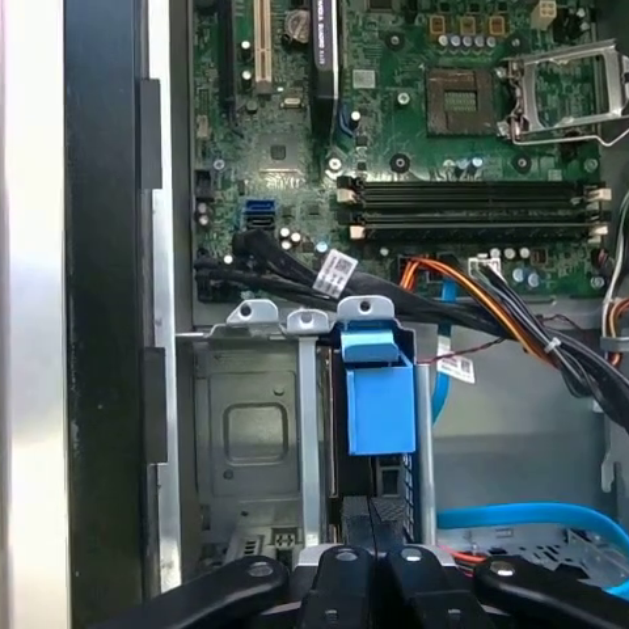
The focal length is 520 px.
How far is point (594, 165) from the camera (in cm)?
31.4
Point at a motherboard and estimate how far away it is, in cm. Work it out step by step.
Location: (353, 130)
Opposite edges: (194, 149), (599, 149)
Size in pixels = 599 - 194 = 405 px
Real size: about 24.2 cm
Depth = focal length * real size / size in pixels = 520 * 24.2 / 405 = 31.1 cm
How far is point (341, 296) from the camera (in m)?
0.237
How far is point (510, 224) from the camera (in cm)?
27.9
